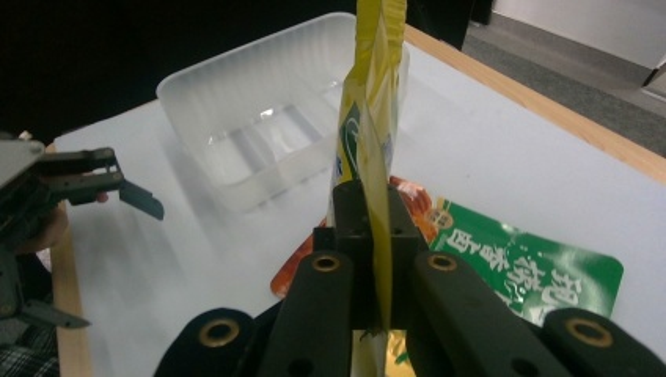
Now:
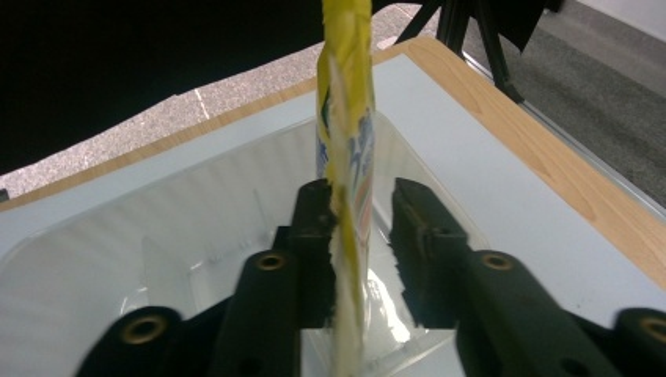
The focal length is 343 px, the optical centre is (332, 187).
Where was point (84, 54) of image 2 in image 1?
[96, 71]
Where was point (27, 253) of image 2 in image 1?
[168, 87]
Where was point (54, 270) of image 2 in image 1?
[178, 103]
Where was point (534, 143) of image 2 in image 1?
[449, 56]
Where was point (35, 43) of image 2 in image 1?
[57, 62]
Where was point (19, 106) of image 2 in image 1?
[39, 118]
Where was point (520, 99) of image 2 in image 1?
hidden
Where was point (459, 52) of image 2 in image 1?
hidden
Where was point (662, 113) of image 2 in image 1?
[574, 91]
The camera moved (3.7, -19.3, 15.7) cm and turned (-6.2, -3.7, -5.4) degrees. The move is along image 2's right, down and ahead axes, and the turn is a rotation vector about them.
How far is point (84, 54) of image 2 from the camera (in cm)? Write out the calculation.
Same point in image 1: (96, 71)
Lens distortion: small
With the camera's turn undone = (96, 71) rotated by (6.2, 3.7, 5.4) degrees = (131, 12)
Parallax in x = 131 - 84 = 47 px
Pixels from centre = 131 - 332 = -201 px
Depth = (focal length · move right - pixels from centre · move ahead) / parallax = (343 · 3.7 - (-201) · 15.7) / 47 = (1269.1 - (-3155.7)) / 47 = 4424.8 / 47 = 94.1 cm
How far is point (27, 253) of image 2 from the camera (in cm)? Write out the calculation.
Same point in image 1: (168, 87)
Lens distortion: small
With the camera's turn undone = (168, 87) rotated by (6.2, 3.7, 5.4) degrees = (200, 34)
Parallax in y = 34 - 253 = -219 px
Pixels from centre = 34 - 187 = -153 px
Depth = (focal length · move down - pixels from centre · move ahead) / parallax = (343 · (-19.3) - (-153) · 15.7) / (-219) = (-6619.9 - (-2402.1)) / (-219) = -4217.8 / (-219) = 19.3 cm
